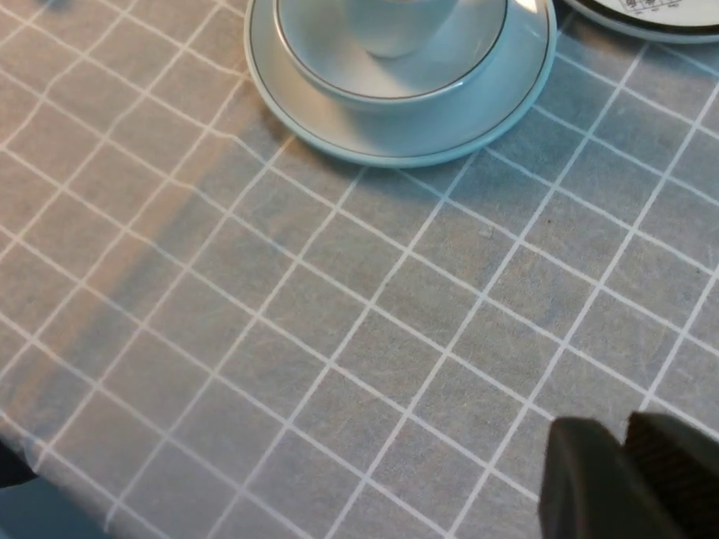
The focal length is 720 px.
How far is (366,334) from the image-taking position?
38.4 cm

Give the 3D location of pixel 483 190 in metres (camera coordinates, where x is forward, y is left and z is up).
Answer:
(0.411, -0.071, 0.045)

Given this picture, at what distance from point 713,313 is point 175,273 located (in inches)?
11.43

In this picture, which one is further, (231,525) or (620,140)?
(620,140)

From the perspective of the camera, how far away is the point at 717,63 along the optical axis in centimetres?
43.6

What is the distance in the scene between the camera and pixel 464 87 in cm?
41.9

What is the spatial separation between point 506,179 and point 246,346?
6.89 inches

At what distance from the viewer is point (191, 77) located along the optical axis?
1.447 ft

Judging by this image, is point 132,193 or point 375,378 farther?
point 132,193

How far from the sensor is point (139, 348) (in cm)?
38.4

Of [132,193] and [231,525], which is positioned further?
[132,193]

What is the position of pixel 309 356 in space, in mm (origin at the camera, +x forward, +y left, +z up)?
(381, 27, -47)

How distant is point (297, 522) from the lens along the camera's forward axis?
352 mm

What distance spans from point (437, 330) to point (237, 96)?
0.615 ft

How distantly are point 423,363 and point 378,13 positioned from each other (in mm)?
180

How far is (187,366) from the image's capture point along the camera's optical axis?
0.380 m

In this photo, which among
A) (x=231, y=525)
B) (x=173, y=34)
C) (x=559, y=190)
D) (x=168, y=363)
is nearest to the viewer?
(x=231, y=525)

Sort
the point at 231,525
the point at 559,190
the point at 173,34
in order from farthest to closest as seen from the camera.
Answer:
the point at 173,34 > the point at 559,190 > the point at 231,525

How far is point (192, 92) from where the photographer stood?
17.22 inches

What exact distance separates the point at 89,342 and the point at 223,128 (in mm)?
146

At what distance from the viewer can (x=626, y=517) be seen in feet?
0.279

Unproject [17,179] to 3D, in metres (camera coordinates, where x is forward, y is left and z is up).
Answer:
(0.421, 0.201, 0.053)

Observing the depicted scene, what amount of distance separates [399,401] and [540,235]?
122 millimetres
